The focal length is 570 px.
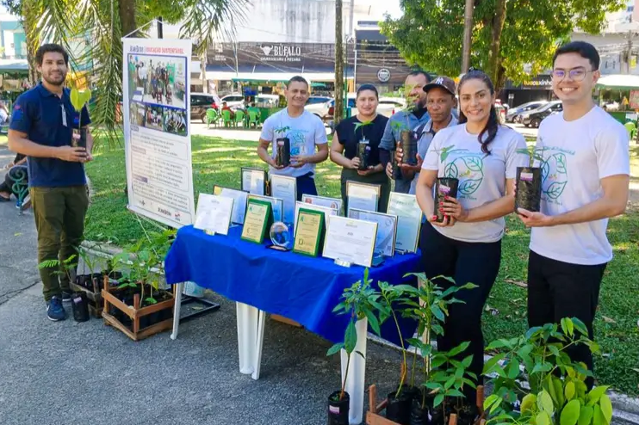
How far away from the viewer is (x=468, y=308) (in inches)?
109

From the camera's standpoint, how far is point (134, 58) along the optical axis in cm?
476

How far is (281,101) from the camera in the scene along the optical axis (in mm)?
29160

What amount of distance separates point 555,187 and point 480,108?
51cm

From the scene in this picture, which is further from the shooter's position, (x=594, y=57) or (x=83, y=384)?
(x=83, y=384)

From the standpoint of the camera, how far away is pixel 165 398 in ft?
10.8

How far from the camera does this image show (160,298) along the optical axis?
4.33 m

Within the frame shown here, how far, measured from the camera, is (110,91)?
6436 mm

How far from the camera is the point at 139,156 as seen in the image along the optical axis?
492cm

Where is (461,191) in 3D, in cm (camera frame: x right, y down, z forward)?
(69, -10, 276)

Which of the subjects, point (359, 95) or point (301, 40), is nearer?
point (359, 95)

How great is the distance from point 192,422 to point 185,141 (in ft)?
6.98

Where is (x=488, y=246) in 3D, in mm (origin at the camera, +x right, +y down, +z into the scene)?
(827, 166, 2773)

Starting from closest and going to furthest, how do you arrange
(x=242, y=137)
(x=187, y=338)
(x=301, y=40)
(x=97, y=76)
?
(x=187, y=338) < (x=97, y=76) < (x=242, y=137) < (x=301, y=40)

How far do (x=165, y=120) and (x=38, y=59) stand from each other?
3.29 feet

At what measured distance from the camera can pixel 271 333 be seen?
4190 mm

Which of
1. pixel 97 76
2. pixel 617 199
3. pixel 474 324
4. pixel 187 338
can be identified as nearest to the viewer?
pixel 617 199

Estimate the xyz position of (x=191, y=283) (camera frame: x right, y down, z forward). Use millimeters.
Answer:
(-1096, 609, 4869)

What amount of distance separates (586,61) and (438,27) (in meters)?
14.8

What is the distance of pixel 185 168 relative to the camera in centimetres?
438

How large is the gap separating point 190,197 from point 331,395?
6.88 feet

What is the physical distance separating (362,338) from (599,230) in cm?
124
